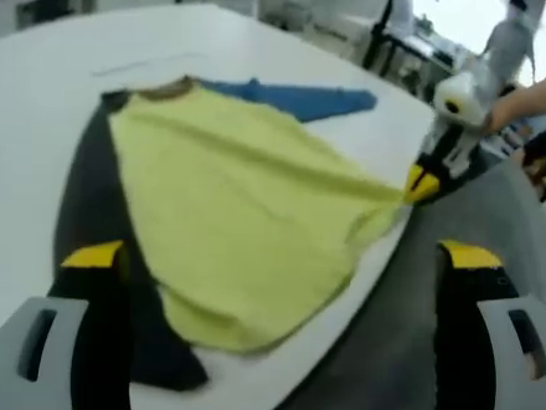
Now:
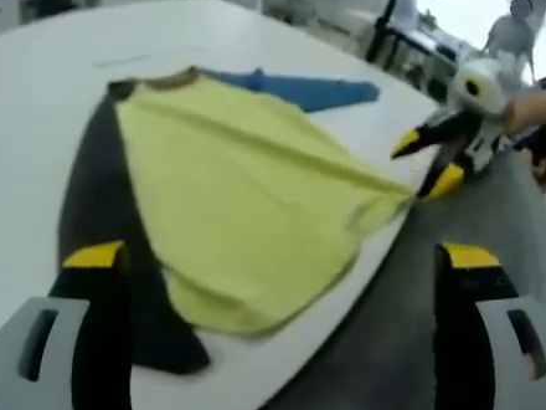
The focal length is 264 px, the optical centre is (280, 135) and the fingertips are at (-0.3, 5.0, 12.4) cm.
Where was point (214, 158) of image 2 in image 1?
[208, 171]
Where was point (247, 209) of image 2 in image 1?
[242, 223]
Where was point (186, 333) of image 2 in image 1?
[183, 351]
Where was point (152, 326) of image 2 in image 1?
[149, 341]
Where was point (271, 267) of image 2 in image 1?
[267, 284]
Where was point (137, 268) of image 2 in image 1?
[133, 281]
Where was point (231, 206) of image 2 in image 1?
[226, 221]
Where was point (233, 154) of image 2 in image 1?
[228, 167]
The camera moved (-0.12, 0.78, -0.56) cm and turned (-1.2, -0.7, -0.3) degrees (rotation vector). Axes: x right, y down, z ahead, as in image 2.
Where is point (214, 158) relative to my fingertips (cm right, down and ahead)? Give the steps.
Same point in image 1: (208, 171)
Lens distortion: small
Without the rotation = (208, 171) rotated by (1.2, 0.7, 0.3) degrees = (211, 165)
Shift in y = 165 − 158 = 7 px, too small to triangulate
Depth by eye ≈ 30.7 cm
Right of the camera ≈ -7.9 cm
Down from the camera ≈ 2.7 cm
From the fingertips = (right, down, depth) − fingertips = (-7.9, 2.7, 30.7) − (-0.3, 5.0, 12.4) = (-7.6, -2.3, 18.3) cm
Would closing now pinch that exact spot? no
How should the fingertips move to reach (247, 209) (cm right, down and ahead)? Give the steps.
Same point in image 1: (242, 223)
Lens distortion: small
Without the rotation = (242, 223) rotated by (1.2, 0.7, 0.3) degrees = (245, 217)
Shift in y = 217 − 209 = 8 px, too small to triangulate
Depth by eye ≈ 26.1 cm
Right of the camera ≈ -3.4 cm
Down from the camera ≈ 7.5 cm
From the fingertips = (right, down, depth) − fingertips = (-3.4, 7.5, 26.1) − (-0.3, 5.0, 12.4) = (-3.1, 2.5, 13.7) cm
Would closing now pinch that exact spot? no
